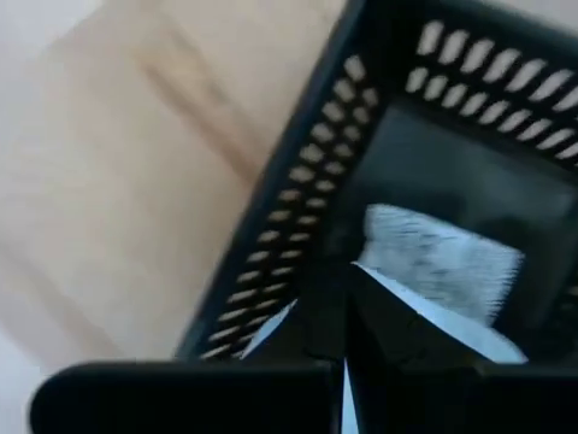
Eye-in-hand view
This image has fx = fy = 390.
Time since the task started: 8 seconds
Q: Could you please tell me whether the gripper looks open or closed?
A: It looks closed.
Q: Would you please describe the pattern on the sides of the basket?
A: The sides have rows of small elongated slots cut through them.
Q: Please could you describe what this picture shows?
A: A blurry view past a dark gripper shows a black slotted plastic basket with a whitish, crinkled-looking item inside, resting on a pale brown surface.
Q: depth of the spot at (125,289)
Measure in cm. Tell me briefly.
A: Depth: 15.2 cm.
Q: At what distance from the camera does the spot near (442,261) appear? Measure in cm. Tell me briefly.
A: 13.3 cm or so.
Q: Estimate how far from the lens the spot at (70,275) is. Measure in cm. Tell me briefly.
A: Estimated at 14.9 cm.
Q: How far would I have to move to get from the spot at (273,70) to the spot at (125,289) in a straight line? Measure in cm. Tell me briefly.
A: 9.9 cm or so.
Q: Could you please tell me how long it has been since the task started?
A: It has been 8 seconds since the task started.
